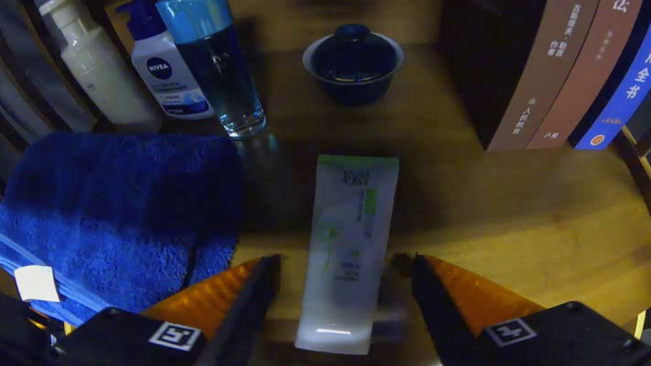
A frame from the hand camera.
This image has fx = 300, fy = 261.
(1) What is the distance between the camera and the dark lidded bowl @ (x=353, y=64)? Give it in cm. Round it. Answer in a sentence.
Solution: The distance from the camera to the dark lidded bowl @ (x=353, y=64) is 19 centimetres.
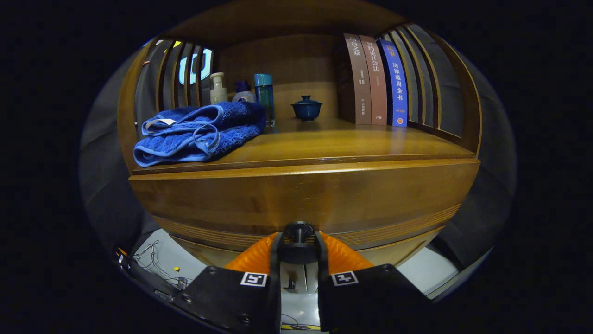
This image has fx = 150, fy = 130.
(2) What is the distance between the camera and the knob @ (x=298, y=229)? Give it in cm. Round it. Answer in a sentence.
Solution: The distance from the camera to the knob @ (x=298, y=229) is 13 centimetres.
